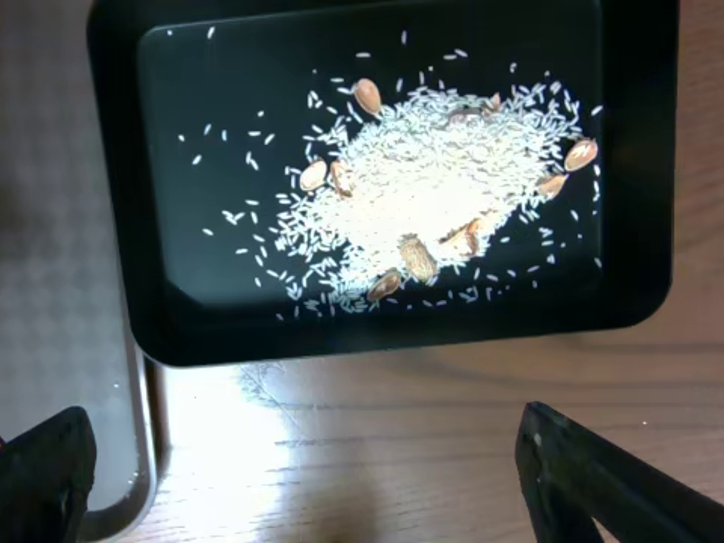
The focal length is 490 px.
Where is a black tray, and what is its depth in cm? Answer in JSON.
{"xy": [214, 77], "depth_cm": 26.3}
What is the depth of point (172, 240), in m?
0.277
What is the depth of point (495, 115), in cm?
26.4
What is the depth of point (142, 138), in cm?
26.6
